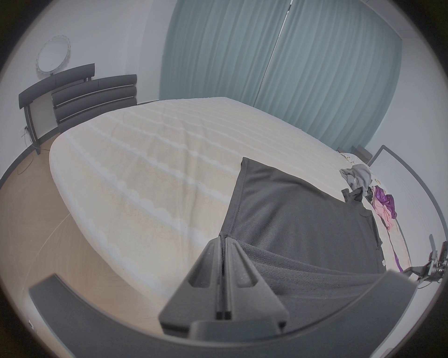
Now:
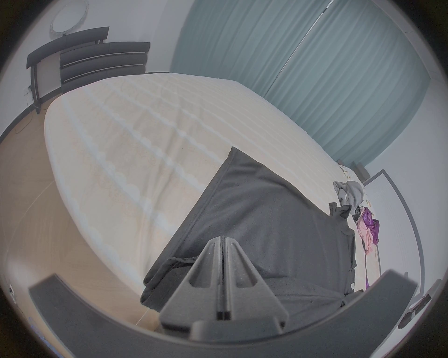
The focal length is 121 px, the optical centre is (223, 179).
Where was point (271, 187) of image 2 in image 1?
[288, 187]
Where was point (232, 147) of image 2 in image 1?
[243, 158]
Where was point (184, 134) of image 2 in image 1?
[197, 154]
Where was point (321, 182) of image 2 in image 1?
[329, 173]
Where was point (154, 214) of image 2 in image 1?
[190, 232]
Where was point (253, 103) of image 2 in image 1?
[246, 114]
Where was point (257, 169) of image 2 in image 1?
[271, 173]
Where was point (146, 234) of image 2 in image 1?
[186, 253]
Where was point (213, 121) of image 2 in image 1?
[218, 138]
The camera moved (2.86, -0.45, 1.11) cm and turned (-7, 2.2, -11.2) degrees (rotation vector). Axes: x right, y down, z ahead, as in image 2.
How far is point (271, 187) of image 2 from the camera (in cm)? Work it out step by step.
Same point in image 1: (288, 187)
Lens distortion: too large to triangulate
Depth ~ 25.0 cm
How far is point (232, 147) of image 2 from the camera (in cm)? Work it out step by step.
Same point in image 1: (243, 158)
Lens distortion: small
Without the rotation = (243, 158) rotated by (7, -2.2, 11.2) degrees = (244, 147)
Disparity in x = 244 - 232 = 12 px
Pixels from centre = 244 - 223 = 21 px
Depth = (focal length * move right - pixels from centre * move ahead) / disparity = (121 * 2.86 - 21 * 1.11) / 12 = (346.06 - 23.31) / 12 = 322.75 / 12 = 26.9 cm
